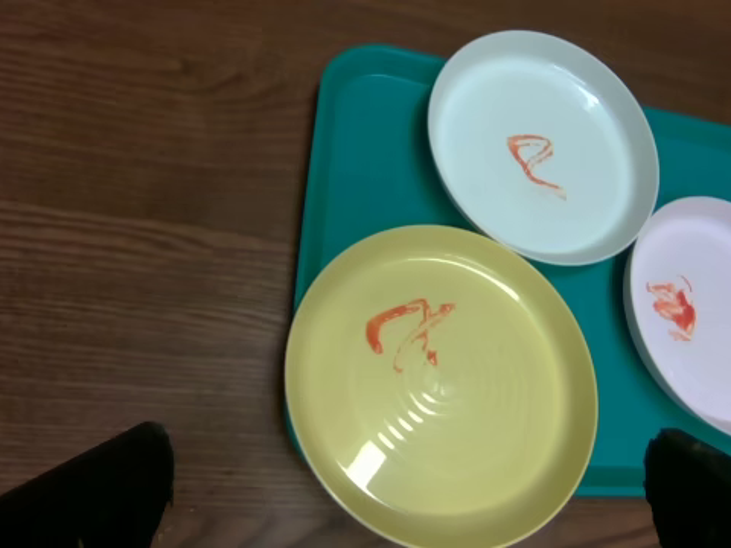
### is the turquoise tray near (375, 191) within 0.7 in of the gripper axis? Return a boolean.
false

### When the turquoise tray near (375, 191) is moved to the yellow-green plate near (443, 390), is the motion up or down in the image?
down

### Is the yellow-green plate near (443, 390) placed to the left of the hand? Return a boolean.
false

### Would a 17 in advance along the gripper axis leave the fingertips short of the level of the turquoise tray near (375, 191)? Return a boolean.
false

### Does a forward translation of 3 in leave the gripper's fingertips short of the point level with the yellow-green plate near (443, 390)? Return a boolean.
true

